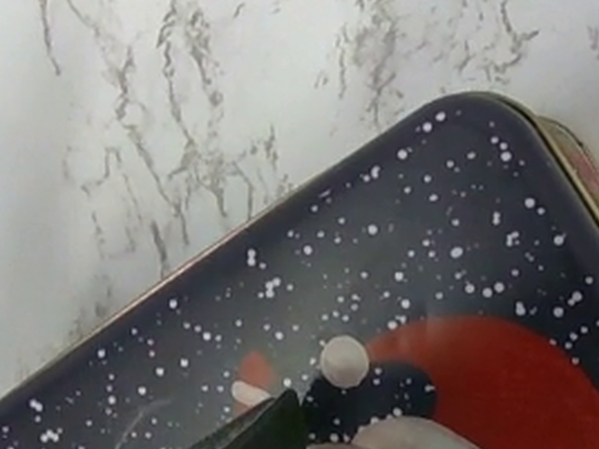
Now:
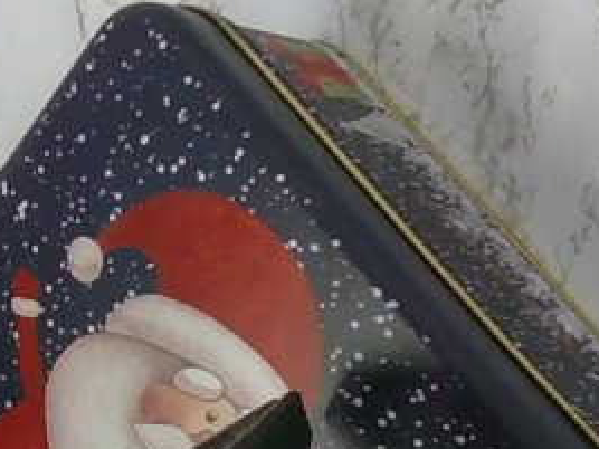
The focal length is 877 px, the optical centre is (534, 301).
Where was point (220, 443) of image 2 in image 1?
on the gripper
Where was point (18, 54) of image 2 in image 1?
out of view
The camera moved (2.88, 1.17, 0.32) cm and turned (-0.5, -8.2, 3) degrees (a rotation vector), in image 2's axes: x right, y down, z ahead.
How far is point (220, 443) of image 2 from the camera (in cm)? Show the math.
Match in image 1: it moves with the camera, so can't triangulate
Estimated depth ≈ 12.3 cm
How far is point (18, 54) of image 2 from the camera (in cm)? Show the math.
Match in image 1: out of view, so can't triangulate
Estimated depth ≈ 26.1 cm
